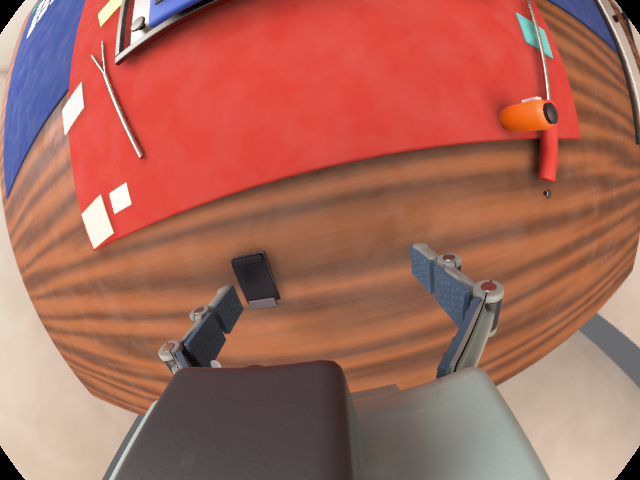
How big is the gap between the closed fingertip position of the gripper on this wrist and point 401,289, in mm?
87

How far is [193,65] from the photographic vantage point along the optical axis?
0.460 ft

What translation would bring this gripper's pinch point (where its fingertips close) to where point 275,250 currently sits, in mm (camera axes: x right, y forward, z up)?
(-40, 27, 22)

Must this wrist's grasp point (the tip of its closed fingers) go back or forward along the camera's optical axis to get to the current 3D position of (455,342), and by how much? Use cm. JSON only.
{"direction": "back", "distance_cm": 10.4}

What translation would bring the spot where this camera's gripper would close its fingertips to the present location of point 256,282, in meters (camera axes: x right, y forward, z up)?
(-0.059, 0.030, -0.007)

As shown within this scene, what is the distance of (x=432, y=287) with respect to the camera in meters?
0.133

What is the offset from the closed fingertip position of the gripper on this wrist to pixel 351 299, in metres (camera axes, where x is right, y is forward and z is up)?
(0.028, 0.041, -0.025)

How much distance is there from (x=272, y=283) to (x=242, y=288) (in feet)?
0.099

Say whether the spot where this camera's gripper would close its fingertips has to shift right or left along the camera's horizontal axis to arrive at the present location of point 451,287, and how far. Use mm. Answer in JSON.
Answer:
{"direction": "right", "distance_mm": 66}

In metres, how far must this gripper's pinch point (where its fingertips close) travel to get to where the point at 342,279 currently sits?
0.040

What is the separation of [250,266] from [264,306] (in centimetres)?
4.2

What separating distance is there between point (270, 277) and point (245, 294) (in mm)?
33

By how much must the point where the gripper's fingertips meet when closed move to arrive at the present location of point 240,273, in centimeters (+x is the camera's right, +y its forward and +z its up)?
(-7.3, 2.7, 0.1)

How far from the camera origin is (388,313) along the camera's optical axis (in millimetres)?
215

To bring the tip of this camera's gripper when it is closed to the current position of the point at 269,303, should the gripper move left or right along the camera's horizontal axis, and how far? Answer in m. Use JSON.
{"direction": "left", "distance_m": 0.048}

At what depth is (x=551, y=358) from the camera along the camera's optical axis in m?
0.873

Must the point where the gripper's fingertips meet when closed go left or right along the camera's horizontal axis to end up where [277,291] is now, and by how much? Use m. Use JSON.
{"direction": "left", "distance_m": 0.041}

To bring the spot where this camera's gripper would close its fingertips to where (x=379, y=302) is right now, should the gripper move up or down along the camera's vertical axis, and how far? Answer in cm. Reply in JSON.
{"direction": "down", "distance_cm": 3.0}

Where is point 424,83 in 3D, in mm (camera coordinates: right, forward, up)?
(87, 146, 130)

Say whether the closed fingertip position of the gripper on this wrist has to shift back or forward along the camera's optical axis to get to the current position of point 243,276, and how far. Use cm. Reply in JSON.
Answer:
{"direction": "forward", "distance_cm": 2.8}
